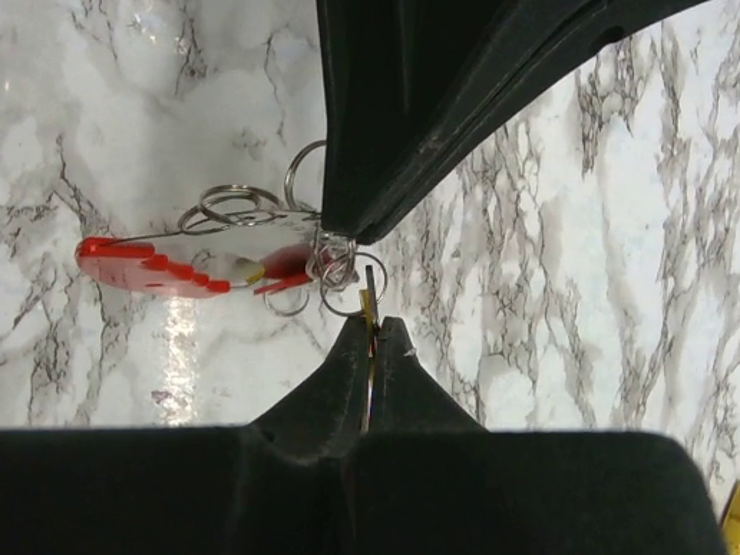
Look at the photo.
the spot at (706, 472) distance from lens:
20.1 inches
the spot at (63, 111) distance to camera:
9.6 inches
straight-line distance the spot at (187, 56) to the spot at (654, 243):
14.2 inches
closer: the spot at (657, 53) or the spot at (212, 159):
the spot at (212, 159)
